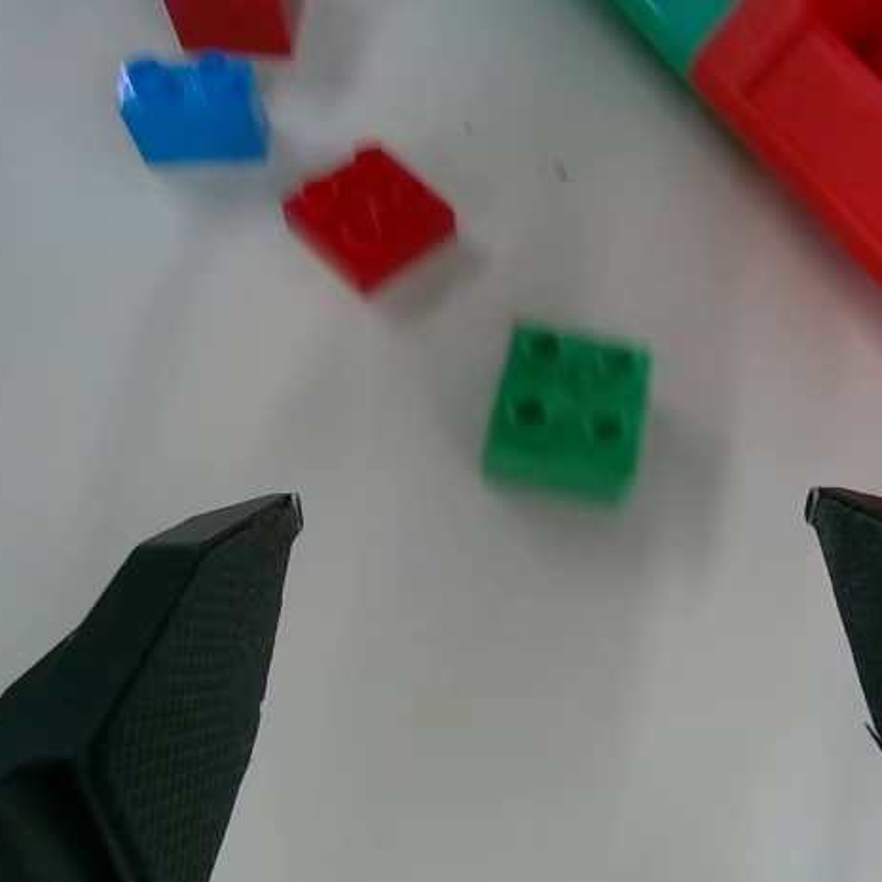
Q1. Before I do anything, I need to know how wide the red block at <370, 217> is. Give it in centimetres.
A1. 3.1

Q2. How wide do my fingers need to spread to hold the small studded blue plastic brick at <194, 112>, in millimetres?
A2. 33

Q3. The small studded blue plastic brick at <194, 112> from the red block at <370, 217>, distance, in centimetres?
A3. 5.1

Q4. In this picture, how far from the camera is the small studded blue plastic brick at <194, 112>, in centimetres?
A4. 18.4

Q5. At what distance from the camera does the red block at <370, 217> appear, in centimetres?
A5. 18.5

